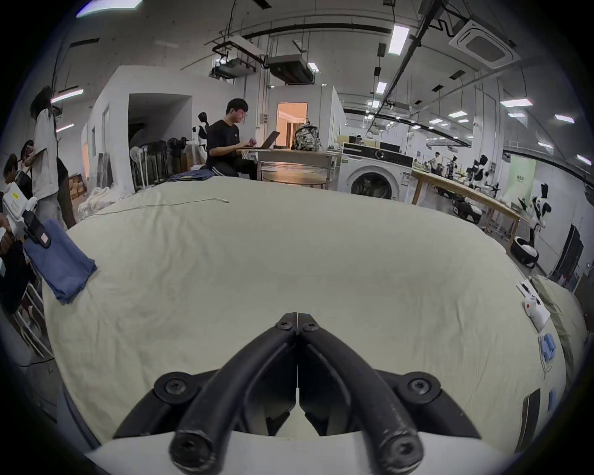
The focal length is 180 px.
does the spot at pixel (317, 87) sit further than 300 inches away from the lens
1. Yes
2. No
2
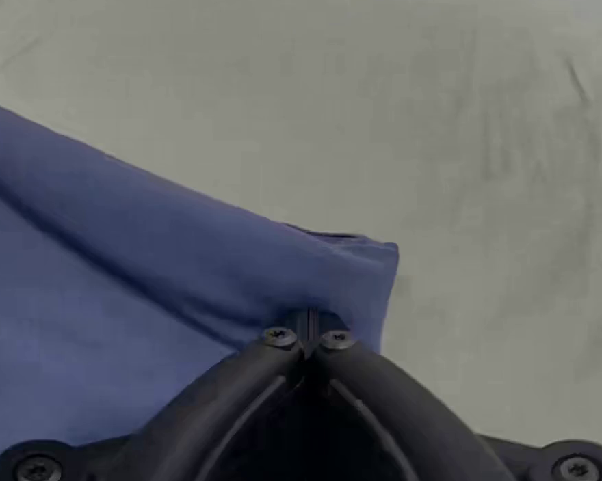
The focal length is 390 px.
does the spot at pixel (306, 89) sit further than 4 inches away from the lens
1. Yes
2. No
1
